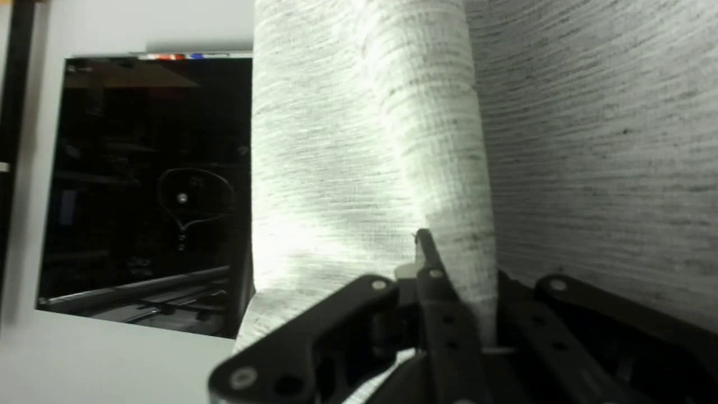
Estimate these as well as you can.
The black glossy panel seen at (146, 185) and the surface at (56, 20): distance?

0.81m

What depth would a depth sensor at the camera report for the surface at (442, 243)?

0.13m

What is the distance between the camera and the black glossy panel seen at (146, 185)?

1.41m

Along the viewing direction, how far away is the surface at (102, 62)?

1.51m

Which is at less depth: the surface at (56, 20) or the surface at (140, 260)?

the surface at (140, 260)

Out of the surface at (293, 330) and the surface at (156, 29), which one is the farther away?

the surface at (156, 29)

